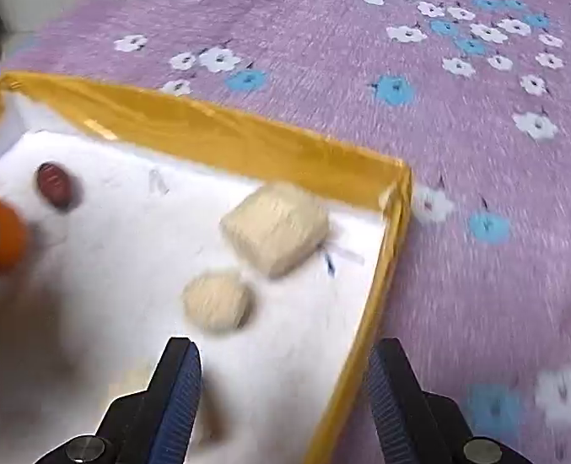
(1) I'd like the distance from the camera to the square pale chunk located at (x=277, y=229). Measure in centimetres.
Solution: 19.3 centimetres.
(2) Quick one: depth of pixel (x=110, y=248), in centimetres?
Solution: 22.3 centimetres.
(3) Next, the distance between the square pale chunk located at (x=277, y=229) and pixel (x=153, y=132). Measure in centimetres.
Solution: 8.9 centimetres.
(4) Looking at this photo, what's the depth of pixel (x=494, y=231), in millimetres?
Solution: 221 millimetres.
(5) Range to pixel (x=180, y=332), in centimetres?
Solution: 19.8 centimetres.
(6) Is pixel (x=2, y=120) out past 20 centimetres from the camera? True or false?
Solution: True.
